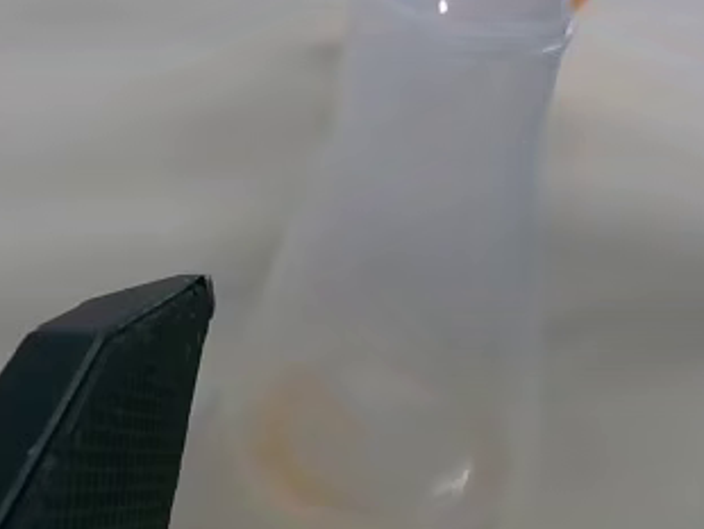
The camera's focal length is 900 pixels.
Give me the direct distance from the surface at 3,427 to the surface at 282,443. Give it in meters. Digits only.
0.186
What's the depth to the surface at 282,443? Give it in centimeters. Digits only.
25.0
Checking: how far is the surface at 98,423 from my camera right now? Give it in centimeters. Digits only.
7.2
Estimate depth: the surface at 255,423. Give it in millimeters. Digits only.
255
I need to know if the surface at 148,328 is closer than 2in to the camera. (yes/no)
no
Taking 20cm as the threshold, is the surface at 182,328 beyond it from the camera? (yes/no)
no
